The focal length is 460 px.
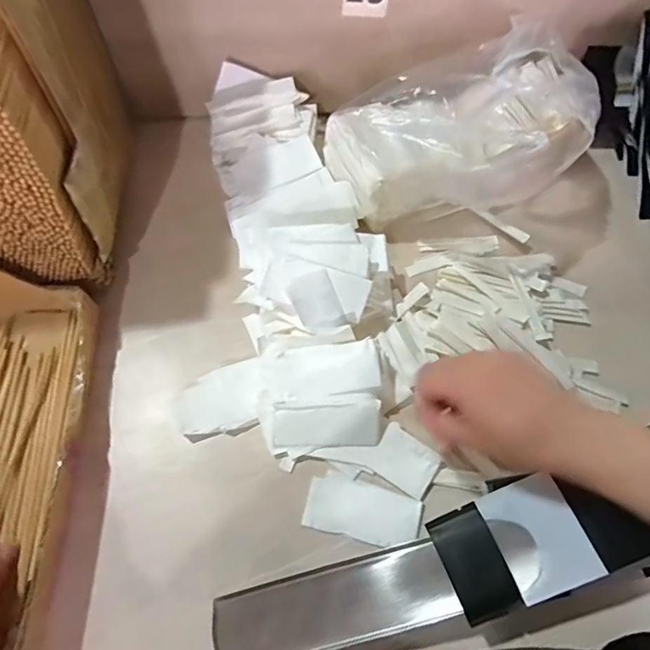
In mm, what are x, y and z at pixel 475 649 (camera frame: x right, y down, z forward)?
(116, 252, 366)

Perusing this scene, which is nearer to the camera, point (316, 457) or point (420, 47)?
point (316, 457)

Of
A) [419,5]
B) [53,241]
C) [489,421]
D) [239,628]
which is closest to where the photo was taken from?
[489,421]

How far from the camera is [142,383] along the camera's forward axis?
17.90 inches

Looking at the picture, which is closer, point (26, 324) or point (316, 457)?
point (316, 457)

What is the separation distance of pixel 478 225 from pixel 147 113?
44.1 cm

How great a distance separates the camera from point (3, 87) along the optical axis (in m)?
0.327

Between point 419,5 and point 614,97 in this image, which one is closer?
point 419,5

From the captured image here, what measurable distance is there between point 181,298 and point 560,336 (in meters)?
0.403

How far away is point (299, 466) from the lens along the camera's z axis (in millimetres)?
426

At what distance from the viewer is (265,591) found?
0.382 metres

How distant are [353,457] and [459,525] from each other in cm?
10.9

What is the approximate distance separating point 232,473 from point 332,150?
345 mm

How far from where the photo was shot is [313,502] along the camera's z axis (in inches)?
16.19

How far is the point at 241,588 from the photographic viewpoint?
38.3 cm

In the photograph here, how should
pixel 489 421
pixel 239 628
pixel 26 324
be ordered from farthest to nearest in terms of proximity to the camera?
pixel 26 324
pixel 239 628
pixel 489 421

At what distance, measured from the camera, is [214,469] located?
0.425 m

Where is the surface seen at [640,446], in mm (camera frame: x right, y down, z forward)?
(190, 73, 283)

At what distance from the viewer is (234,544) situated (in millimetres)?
400

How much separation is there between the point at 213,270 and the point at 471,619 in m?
0.406

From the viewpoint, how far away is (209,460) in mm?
428

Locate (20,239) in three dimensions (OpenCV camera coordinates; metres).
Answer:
(-0.277, -0.078, 0.417)

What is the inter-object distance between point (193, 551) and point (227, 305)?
0.239m
